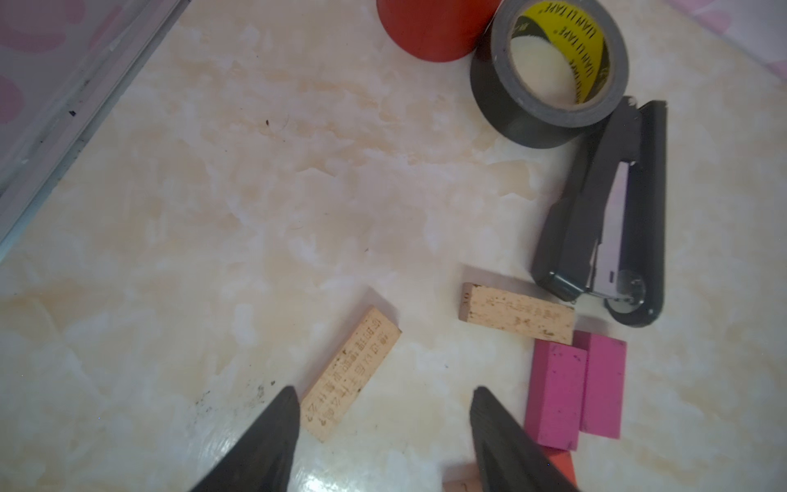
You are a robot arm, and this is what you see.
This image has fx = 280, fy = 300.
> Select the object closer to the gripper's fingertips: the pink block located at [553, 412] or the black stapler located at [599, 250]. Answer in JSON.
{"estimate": "pink block"}
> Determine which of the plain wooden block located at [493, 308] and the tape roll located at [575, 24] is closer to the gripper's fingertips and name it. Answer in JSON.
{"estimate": "plain wooden block"}
